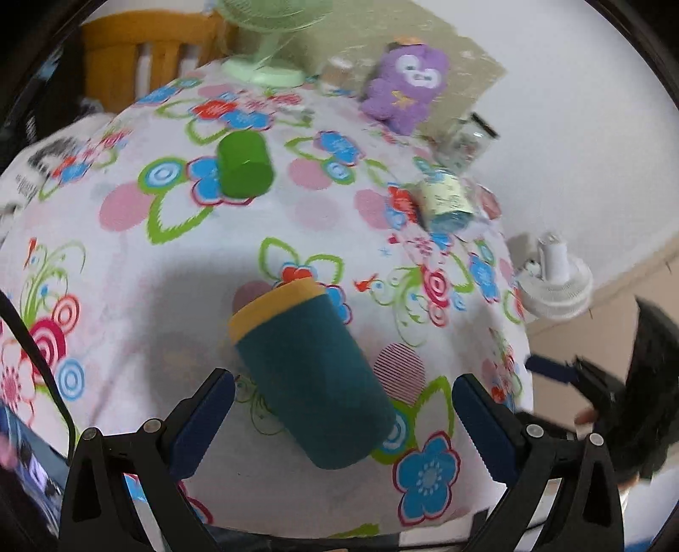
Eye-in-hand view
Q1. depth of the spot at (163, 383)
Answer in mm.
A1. 134 millimeters

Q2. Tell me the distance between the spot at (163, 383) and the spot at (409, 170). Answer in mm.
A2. 428 millimeters

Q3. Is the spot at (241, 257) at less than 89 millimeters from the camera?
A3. nope

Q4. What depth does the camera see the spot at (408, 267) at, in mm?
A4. 278 millimeters

